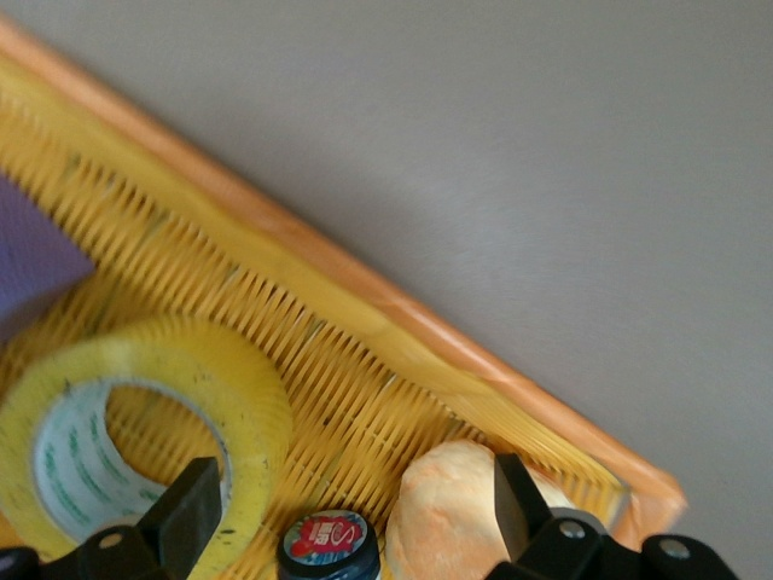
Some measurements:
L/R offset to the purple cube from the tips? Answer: left 13.2 cm
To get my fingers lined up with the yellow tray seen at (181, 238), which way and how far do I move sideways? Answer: left 8.4 cm
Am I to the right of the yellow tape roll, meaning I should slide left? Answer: yes
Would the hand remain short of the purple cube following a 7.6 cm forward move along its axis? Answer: no
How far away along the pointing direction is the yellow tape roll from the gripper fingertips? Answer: 3.8 cm
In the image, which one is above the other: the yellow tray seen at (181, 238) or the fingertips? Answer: the yellow tray seen at (181, 238)
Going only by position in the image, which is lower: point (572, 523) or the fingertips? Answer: point (572, 523)
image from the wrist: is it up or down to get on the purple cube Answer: up
